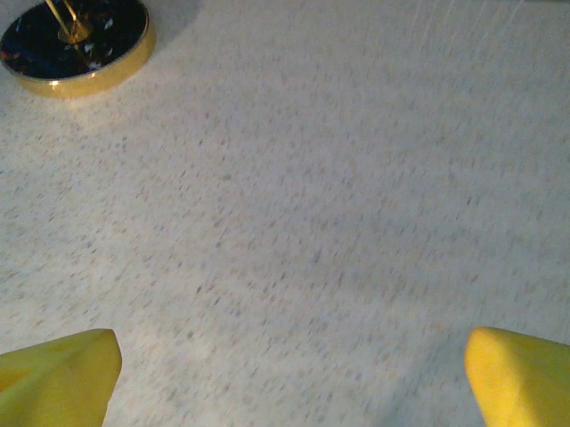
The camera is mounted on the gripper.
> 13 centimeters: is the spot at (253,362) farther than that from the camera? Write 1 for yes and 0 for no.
1
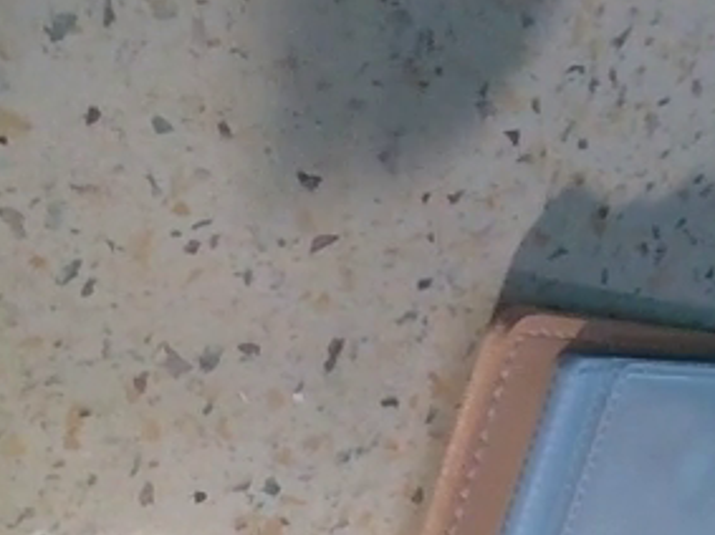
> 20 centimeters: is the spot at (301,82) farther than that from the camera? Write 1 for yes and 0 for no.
0
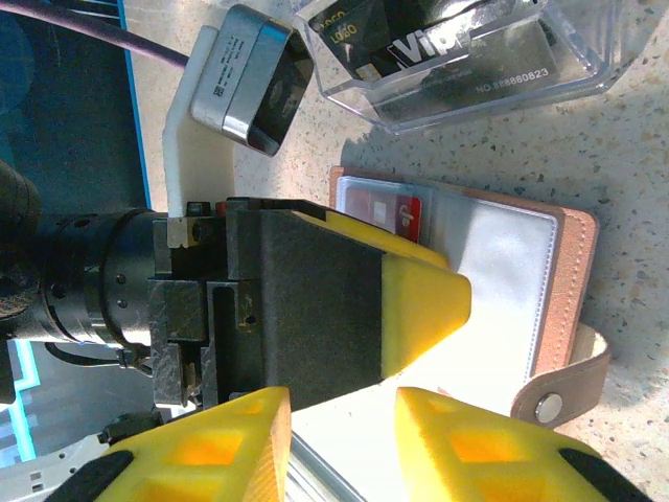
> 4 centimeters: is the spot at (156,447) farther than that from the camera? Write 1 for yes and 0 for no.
1
